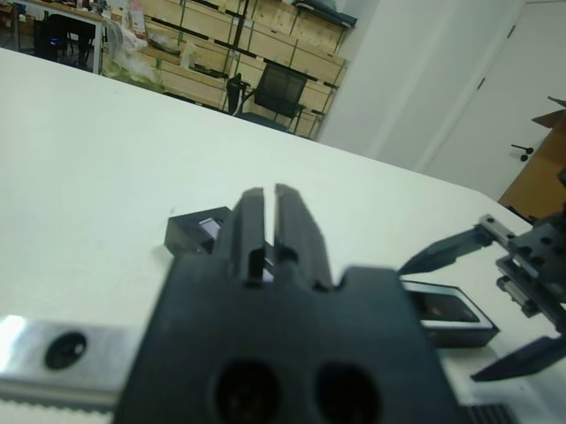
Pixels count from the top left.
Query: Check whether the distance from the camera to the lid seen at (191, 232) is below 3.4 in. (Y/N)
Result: N
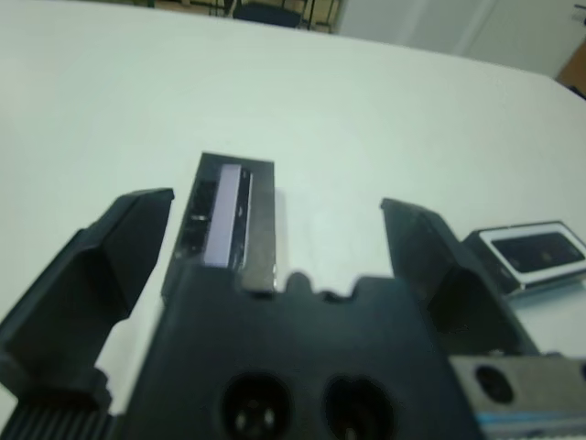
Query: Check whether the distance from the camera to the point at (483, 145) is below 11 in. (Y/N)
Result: N
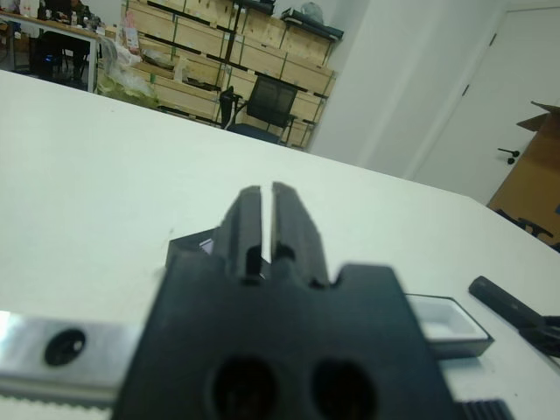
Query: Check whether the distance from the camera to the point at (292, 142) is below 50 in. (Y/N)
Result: N
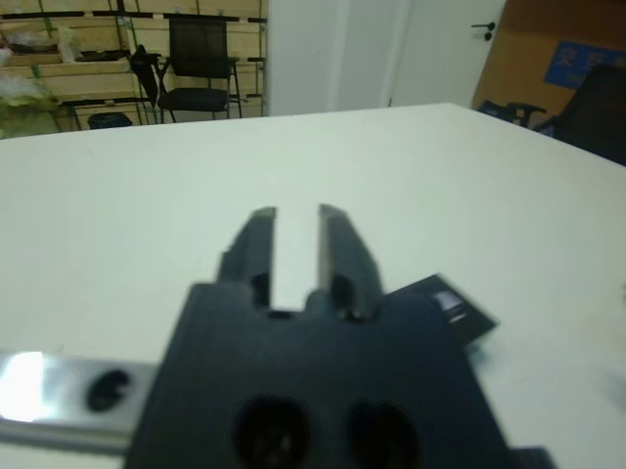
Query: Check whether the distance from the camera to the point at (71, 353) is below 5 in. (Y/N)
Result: N
